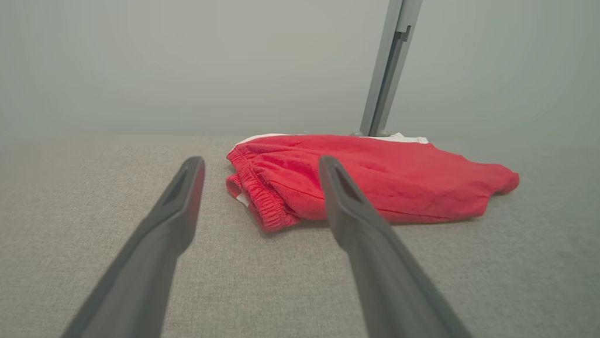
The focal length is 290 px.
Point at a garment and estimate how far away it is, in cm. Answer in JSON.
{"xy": [407, 181], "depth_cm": 26.0}
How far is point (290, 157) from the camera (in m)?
0.276
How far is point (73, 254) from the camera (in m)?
0.224
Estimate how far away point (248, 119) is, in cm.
70.4
